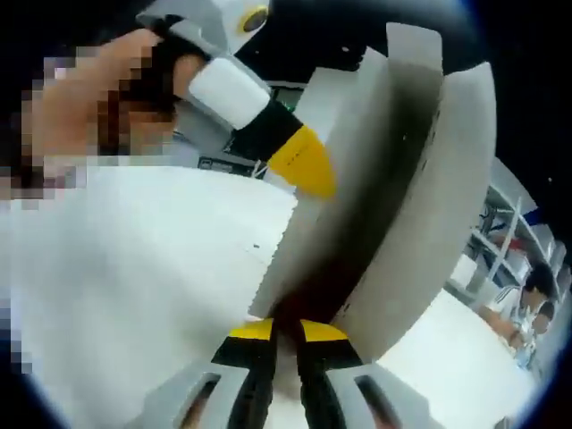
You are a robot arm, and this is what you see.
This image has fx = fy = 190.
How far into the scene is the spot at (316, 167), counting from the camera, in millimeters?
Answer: 88 millimeters
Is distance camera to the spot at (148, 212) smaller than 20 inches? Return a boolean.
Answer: true
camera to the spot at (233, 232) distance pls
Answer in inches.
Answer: 12.0 inches
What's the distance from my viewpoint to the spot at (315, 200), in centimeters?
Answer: 10.5 centimeters
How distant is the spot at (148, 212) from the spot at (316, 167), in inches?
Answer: 10.7 inches
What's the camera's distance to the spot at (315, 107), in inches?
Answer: 85.6 inches
